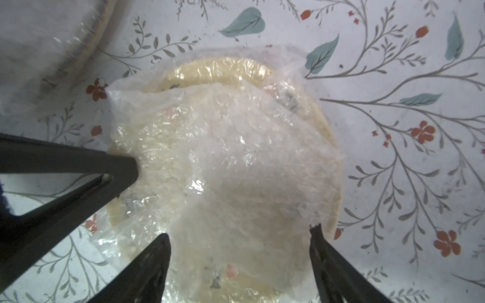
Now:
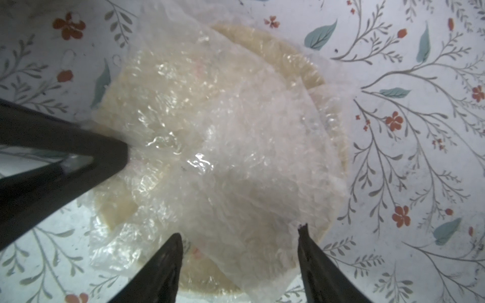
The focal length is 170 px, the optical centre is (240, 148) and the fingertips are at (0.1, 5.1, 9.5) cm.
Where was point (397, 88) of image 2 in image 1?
[423, 94]
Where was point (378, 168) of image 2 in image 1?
[407, 188]
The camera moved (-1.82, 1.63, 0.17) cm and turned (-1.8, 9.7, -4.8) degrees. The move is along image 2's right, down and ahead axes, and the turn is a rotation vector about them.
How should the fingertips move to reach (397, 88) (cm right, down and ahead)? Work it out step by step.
Same point in image 1: (423, 94)
Lens distortion: small
Corrected for the turn = (423, 94) rotated by (1.8, -9.7, 4.8) degrees = (374, 109)
Shift in x = 374 - 397 = -23 px
Pixels from centre = 374 - 240 = 134 px
Depth = (focal length * move right - pixels from centre * move ahead) / shift = (170 * (-1.82) - 134 * 0.17) / (-23) = (-309.4 - 22.78) / (-23) = -332.18 / (-23) = 14.4 cm
Right of the camera ≈ 13.4 cm
Down from the camera ≈ -4.8 cm
From the fingertips = (right, down, depth) - fingertips = (13.4, -4.8, 14.4) - (0.1, 5.1, 9.5) = (13.3, -9.9, 4.9) cm
If I closed now, would that point be between the fingertips? no
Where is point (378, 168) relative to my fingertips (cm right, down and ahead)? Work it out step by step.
Same point in image 1: (407, 188)
Lens distortion: small
Corrected for the turn = (407, 188) rotated by (1.8, -9.7, 4.8) degrees = (354, 188)
Shift in x = 354 - 378 = -24 px
Pixels from centre = 354 - 240 = 114 px
Depth = (focal length * move right - pixels from centre * move ahead) / shift = (170 * (-1.82) - 114 * 0.17) / (-24) = (-309.4 - 19.38) / (-24) = -328.78 / (-24) = 13.7 cm
Right of the camera = (x - centre x) * depth / focal length = (378 - 240) * 13.7 / 170 = 11.1 cm
Down from the camera = (y - centre y) * depth / focal length = (168 - 148) * 13.7 / 170 = 1.6 cm
From the fingertips = (right, down, depth) - fingertips = (11.1, 1.6, 13.7) - (0.1, 5.1, 9.5) = (11.0, -3.5, 4.2) cm
If I closed now, would that point be between the fingertips? no
